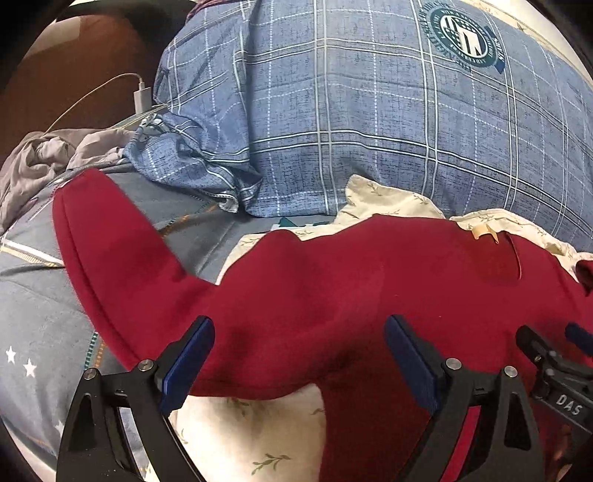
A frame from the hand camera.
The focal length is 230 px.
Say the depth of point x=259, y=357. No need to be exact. Estimated at 13 centimetres.
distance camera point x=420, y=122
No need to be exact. It's roughly 24 centimetres from the lens.
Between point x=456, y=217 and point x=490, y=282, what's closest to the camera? Pretty sure it's point x=490, y=282.
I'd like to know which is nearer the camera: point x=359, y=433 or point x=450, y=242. Point x=359, y=433 is the nearer one.
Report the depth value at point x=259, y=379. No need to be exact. Approximately 12 centimetres.
